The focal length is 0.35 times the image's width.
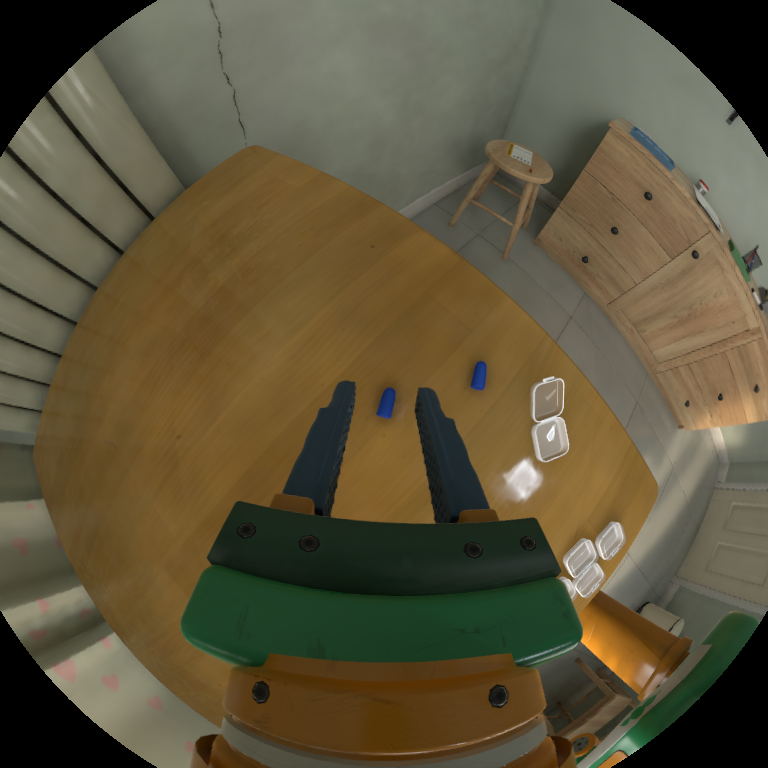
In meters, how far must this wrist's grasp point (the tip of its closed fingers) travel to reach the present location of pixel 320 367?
0.081

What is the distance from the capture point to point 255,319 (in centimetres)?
23.2

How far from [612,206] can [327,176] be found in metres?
1.094

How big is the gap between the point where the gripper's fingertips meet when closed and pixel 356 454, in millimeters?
68

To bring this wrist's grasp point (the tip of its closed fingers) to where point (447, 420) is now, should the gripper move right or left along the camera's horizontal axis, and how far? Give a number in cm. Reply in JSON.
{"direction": "right", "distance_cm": 3.0}

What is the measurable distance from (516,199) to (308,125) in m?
1.306

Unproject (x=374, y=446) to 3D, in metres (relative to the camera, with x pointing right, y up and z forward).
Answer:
(-0.008, -0.050, 0.211)

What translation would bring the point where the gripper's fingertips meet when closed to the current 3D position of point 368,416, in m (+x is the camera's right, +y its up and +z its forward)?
(-0.014, -0.018, 0.047)

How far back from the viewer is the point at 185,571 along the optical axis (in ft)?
0.602

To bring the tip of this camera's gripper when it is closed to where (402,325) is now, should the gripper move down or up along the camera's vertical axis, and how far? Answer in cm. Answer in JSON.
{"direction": "up", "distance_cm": 5.9}

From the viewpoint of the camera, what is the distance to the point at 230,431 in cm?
21.3

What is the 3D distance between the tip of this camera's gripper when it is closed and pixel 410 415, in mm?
54

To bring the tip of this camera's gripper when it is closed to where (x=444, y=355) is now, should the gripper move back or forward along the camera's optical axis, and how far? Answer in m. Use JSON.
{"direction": "forward", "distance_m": 0.056}

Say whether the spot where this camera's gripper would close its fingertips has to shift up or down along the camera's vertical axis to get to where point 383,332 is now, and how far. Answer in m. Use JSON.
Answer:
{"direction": "up", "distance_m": 0.052}

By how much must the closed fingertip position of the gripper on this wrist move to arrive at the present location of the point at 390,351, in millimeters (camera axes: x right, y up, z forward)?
(4, 35, 57)

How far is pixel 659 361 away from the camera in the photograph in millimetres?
860

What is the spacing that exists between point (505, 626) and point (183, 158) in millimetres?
679

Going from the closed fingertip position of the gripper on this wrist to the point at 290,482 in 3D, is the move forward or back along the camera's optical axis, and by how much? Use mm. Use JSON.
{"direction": "back", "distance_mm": 88}

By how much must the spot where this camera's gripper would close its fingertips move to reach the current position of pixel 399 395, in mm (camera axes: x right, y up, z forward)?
(11, -2, 50)

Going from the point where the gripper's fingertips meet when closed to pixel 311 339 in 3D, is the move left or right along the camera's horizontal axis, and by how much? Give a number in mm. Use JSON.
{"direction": "left", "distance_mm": 65}
